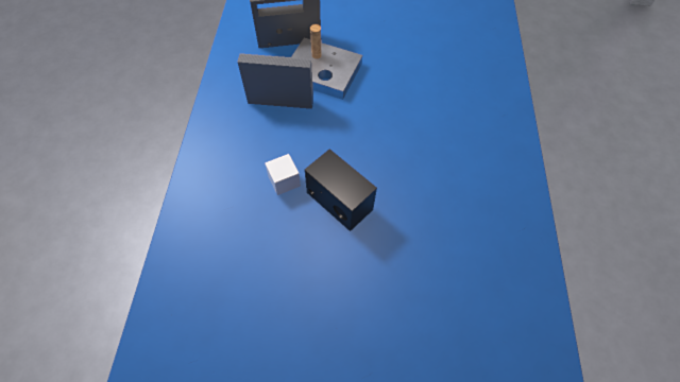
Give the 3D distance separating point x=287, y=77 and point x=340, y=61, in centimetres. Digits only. 15
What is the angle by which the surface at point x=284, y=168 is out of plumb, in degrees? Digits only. 90
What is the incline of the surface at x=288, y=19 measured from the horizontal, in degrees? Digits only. 89
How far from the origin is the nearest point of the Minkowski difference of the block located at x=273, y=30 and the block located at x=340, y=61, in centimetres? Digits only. 1
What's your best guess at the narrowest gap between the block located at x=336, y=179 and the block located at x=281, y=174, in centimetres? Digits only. 2
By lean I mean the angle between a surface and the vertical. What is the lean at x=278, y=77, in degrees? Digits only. 0
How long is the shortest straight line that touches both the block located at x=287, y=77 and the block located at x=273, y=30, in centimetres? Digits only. 13
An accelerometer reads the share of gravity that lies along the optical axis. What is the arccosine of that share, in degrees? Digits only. 30
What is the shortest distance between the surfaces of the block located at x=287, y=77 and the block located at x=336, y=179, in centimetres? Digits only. 16
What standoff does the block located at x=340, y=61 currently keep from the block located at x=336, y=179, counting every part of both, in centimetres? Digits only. 18
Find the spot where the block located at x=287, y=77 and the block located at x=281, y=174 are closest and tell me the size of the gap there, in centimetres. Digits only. 14
